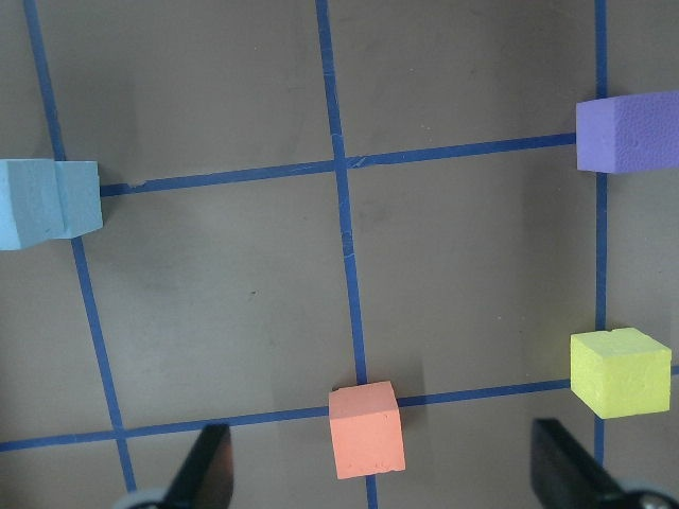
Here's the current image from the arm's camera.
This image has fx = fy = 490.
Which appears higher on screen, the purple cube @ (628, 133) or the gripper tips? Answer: The purple cube @ (628, 133).
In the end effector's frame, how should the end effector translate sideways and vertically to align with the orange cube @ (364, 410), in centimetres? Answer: 0.7 cm right, 11.1 cm down.
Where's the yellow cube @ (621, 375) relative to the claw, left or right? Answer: Right.
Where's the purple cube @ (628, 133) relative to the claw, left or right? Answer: Right.
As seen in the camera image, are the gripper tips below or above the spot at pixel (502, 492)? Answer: Above.
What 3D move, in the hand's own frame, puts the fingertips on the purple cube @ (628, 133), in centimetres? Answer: 21.0 cm right, 12.7 cm up, 23.8 cm forward.
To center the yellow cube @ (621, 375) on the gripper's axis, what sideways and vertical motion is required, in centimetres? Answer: 23.0 cm right, 7.7 cm down.
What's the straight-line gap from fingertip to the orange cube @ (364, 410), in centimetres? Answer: 28.9 cm.
